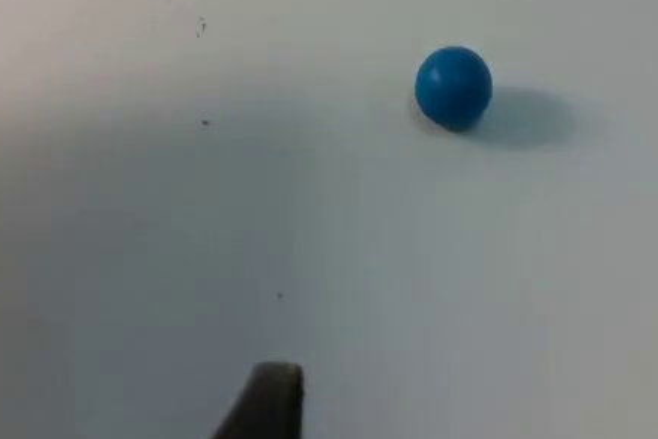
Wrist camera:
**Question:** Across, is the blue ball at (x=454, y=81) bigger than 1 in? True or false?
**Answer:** True

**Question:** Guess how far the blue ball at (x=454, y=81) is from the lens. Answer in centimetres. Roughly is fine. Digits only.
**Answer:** 49

